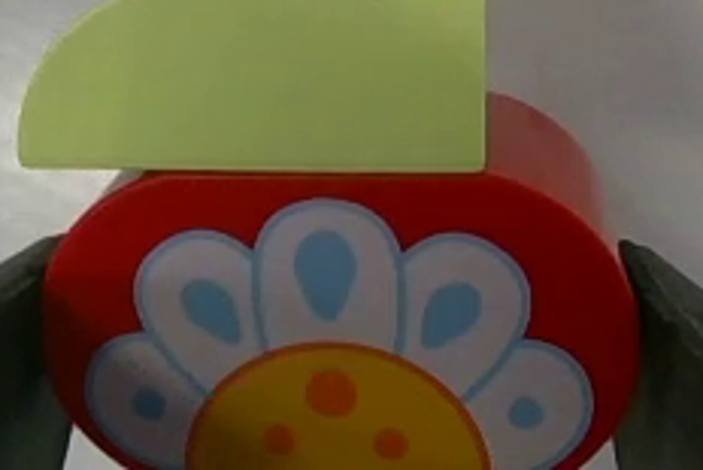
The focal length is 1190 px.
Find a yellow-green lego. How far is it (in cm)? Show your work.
Position in the image: (183, 77)
Edges: (37, 77), (483, 77)
Size in the image = 483 - 37 = 446 px
Actual size ~ 4.5 cm
Depth = focal length * actual size / size in the image = 1190 * 4.5 / 446 = 12.0 cm
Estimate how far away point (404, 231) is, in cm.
12.1
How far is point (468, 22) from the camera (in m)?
0.115
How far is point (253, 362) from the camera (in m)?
0.127
